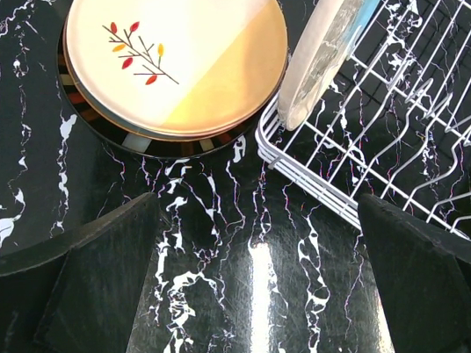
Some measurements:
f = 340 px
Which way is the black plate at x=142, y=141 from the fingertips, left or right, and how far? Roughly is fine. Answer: left by 12 centimeters
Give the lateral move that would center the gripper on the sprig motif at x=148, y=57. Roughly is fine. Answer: left by 11 centimeters
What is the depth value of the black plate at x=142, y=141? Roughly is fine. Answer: 33 centimeters
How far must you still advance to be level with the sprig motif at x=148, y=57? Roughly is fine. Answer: 20 centimeters
